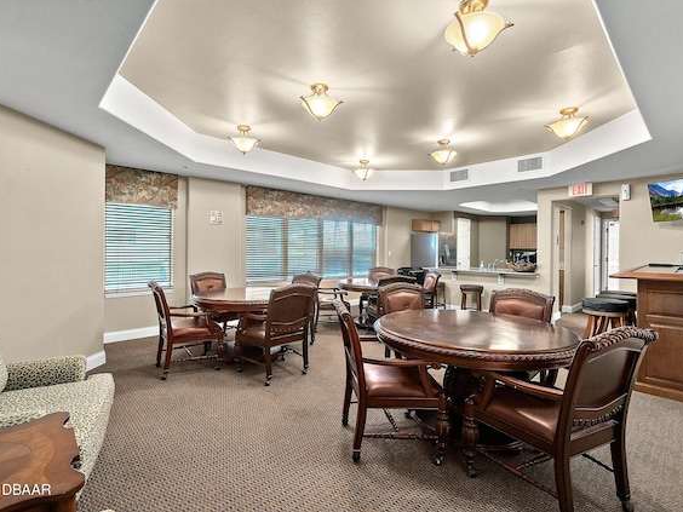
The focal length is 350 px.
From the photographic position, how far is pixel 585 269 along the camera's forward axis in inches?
306

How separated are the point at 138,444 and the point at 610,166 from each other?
19.1 feet

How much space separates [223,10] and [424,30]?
1308 millimetres

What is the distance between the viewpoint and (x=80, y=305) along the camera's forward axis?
12.0ft

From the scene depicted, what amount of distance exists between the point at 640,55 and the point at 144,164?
16.8 feet

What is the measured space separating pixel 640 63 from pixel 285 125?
333 centimetres

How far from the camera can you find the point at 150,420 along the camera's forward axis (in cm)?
263

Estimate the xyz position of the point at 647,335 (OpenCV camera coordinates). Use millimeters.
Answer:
(1453, 380, 1669)

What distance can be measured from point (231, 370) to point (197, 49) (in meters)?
3.00

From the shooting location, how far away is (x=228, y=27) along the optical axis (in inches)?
92.1

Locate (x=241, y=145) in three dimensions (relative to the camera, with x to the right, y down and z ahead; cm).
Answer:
(-120, -132, 418)

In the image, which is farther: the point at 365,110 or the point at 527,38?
the point at 365,110

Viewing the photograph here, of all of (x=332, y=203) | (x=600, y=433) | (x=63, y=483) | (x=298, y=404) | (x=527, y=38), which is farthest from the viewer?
(x=332, y=203)

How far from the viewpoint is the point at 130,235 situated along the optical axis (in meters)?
5.01

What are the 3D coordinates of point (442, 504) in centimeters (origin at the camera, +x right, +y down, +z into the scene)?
(52, 127, 179)

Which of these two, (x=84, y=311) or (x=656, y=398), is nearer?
(x=656, y=398)

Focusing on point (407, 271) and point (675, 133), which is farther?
point (407, 271)

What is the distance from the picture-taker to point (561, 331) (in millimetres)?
2421

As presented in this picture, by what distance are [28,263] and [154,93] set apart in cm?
191

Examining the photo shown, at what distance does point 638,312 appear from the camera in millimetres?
3245

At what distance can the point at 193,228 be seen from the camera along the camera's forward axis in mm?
5423

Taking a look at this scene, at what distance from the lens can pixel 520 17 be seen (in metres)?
2.22

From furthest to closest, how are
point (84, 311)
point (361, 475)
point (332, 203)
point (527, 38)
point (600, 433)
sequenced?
1. point (332, 203)
2. point (84, 311)
3. point (527, 38)
4. point (361, 475)
5. point (600, 433)
